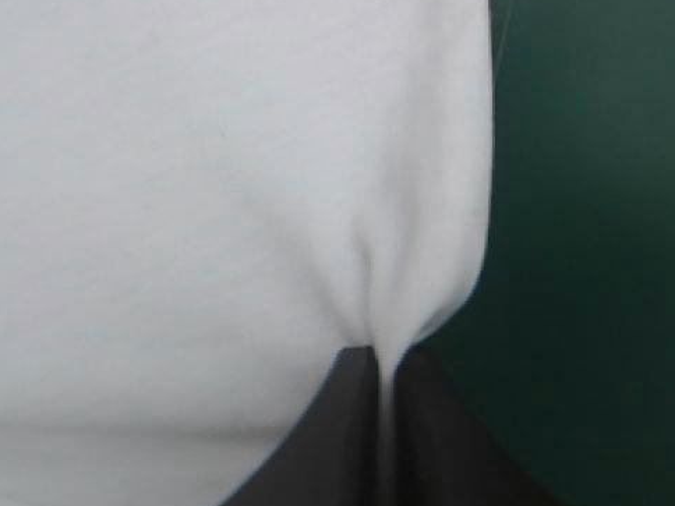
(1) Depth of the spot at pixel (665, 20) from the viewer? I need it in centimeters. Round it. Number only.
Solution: 14
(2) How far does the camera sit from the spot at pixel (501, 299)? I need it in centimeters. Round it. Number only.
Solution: 16
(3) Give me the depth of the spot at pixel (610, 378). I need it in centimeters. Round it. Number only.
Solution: 16
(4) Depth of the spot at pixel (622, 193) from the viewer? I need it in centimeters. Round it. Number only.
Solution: 15
